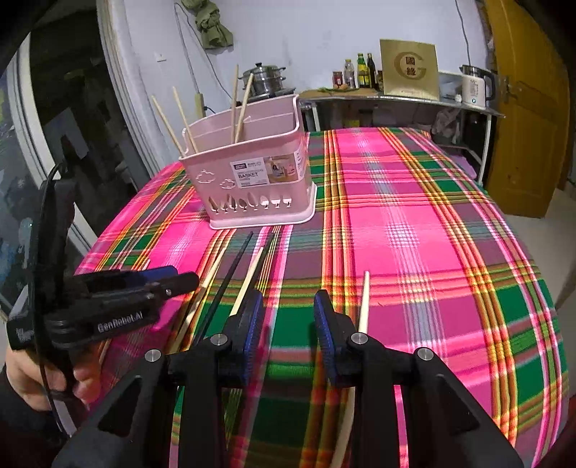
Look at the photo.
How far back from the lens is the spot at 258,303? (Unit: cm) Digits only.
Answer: 10.5
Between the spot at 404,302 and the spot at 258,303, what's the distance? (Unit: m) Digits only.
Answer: 0.126
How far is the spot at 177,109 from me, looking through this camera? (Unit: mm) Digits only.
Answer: 1017
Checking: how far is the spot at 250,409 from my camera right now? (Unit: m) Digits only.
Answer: 0.125
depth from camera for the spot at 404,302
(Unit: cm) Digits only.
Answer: 16.0
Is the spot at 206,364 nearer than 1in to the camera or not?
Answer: No
